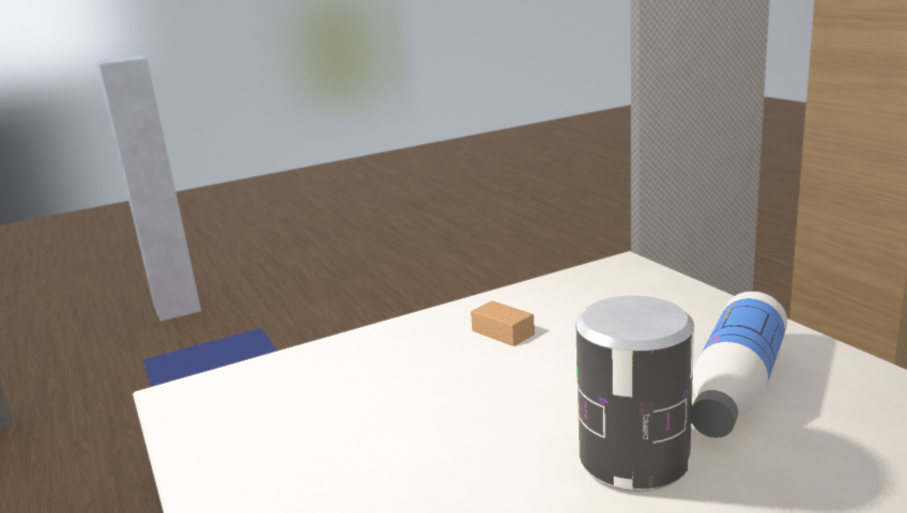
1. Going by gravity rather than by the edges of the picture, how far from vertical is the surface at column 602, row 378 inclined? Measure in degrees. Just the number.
0
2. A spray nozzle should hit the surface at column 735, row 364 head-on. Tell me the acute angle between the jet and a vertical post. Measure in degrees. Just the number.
27
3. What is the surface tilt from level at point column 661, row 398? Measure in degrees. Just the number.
90
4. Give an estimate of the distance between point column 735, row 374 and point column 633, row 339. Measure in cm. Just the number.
12.4
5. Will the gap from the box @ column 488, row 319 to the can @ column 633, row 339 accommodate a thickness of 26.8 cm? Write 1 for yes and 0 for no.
0
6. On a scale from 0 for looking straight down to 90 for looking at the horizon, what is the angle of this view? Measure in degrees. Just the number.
69
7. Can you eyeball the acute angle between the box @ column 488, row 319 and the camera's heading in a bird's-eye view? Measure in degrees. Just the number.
43
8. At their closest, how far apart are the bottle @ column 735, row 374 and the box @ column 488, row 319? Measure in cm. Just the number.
15.9
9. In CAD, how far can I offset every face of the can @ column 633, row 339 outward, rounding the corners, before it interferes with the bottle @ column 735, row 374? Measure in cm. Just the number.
0.6
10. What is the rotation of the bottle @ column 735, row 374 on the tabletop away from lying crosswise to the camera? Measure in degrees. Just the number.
61
